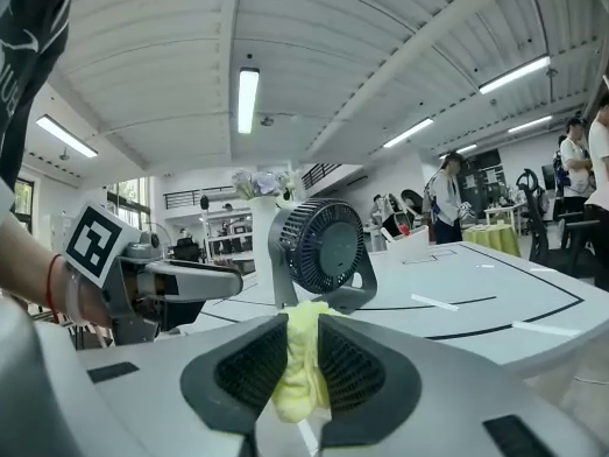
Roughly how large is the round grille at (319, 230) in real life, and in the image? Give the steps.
Physical size ≈ 13.7 cm
Edge pixels: (309, 201), (339, 285)
Size in the image = √((339 - 309)² + (285 - 201)²) = 89 px
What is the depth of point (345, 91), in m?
2.233
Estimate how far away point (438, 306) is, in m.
0.207
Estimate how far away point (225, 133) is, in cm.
263.9
